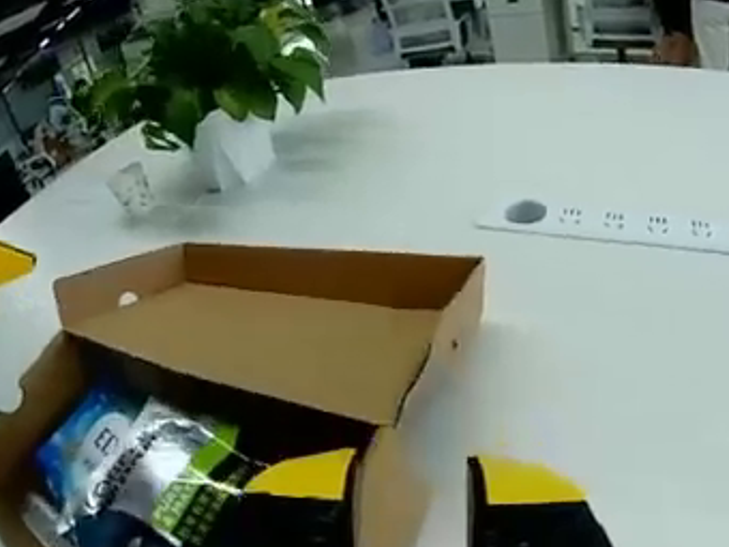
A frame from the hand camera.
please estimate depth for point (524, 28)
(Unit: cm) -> Estimated at 254 cm.
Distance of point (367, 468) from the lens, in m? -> The depth is 0.16 m.
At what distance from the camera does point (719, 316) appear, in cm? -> The depth is 25 cm.
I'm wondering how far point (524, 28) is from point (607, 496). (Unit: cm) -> Looks like 305 cm.
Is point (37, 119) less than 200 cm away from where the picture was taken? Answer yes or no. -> no
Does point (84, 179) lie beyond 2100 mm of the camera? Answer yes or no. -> no
